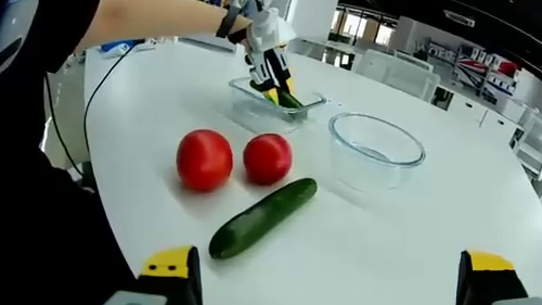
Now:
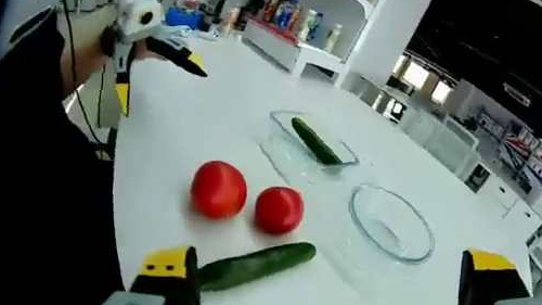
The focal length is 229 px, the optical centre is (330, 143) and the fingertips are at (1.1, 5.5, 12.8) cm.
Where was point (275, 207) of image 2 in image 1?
[265, 154]
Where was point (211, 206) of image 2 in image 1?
[202, 175]
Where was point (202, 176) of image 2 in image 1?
[185, 149]
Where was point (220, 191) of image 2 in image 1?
[207, 158]
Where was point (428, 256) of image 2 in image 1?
[422, 158]
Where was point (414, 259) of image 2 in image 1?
[411, 162]
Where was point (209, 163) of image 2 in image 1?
[189, 134]
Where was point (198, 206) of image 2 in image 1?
[189, 179]
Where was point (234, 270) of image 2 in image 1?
[246, 228]
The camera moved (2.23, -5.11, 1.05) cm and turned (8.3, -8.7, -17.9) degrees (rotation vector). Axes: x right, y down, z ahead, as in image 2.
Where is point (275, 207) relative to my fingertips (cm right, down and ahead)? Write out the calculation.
In image 1: (265, 154)
Lens distortion: too large to triangulate
Depth by eye ≈ 27.6 cm
Right of the camera ≈ -7.0 cm
Down from the camera ≈ 8.2 cm
From the fingertips = (right, down, depth) - fingertips = (-7.0, 8.2, 27.6) - (1.1, 5.5, 12.8) = (-8.1, 2.7, 14.8) cm
Is that point where the fingertips would close? no
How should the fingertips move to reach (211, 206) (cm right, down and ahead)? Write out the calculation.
In image 1: (202, 175)
Lens distortion: too large to triangulate
Depth by eye ≈ 23.5 cm
Right of the camera ≈ -14.0 cm
Down from the camera ≈ 7.5 cm
From the fingertips = (right, down, depth) - fingertips = (-14.0, 7.5, 23.5) - (1.1, 5.5, 12.8) = (-15.1, 2.0, 10.7) cm
Is that point where the fingertips would close? no
